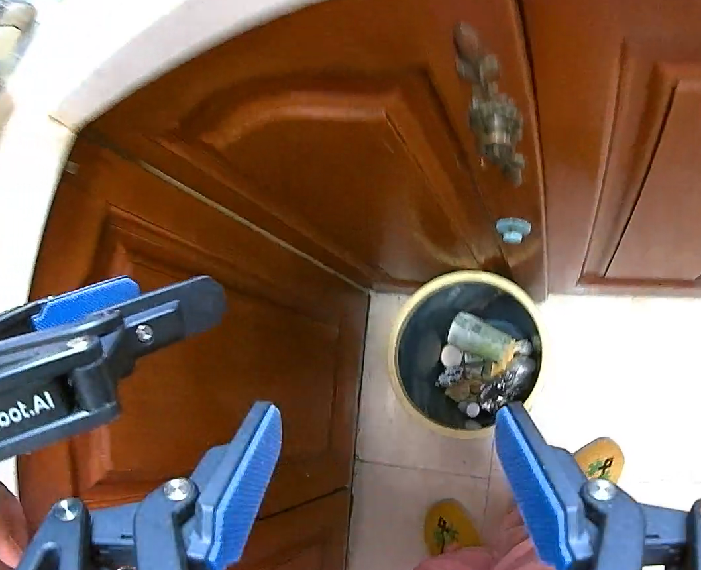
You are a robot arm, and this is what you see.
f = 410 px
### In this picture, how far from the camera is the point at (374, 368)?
85.4 cm

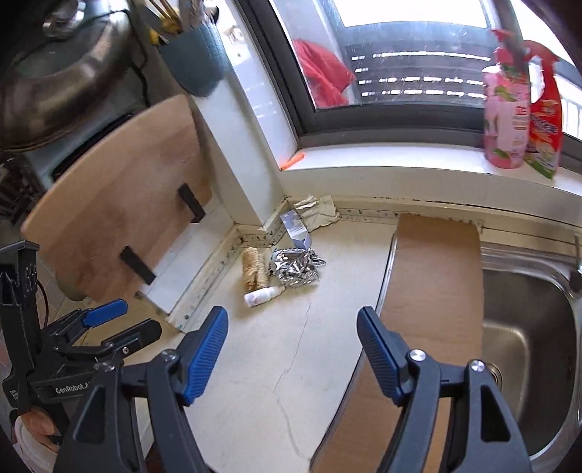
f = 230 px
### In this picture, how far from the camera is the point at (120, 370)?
6.0 cm

